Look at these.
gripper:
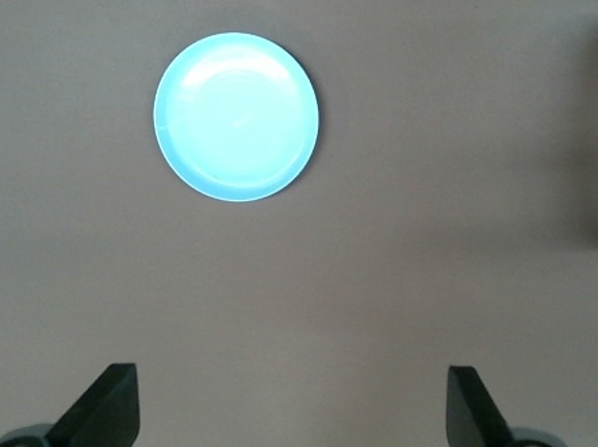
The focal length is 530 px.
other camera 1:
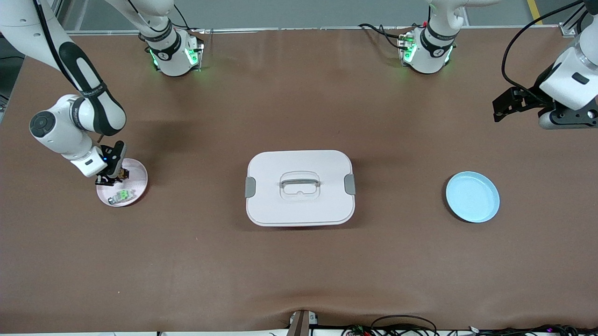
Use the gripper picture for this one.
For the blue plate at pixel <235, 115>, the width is 18.6 cm.
